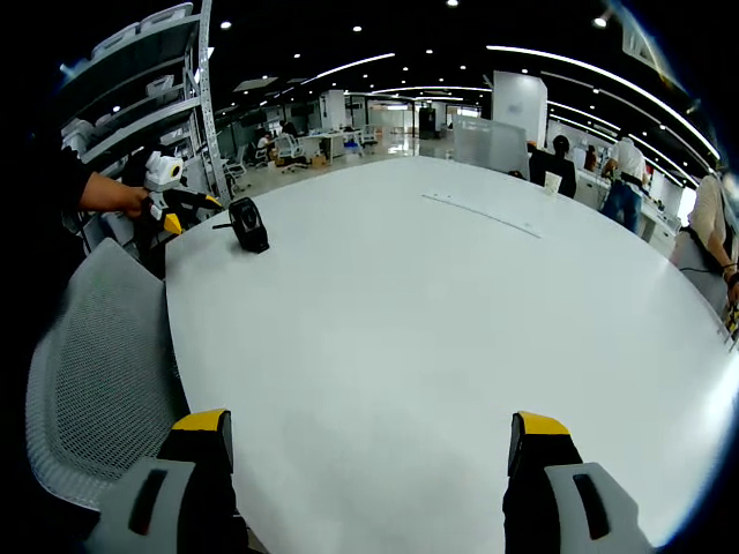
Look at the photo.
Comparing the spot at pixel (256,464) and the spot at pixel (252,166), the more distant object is the spot at pixel (252,166).
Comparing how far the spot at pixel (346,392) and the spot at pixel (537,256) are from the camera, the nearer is the spot at pixel (346,392).
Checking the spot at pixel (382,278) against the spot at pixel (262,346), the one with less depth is the spot at pixel (262,346).
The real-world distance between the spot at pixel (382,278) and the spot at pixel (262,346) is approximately 158mm.
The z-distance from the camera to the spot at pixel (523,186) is 642mm.
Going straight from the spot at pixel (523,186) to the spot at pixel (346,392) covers 823mm.
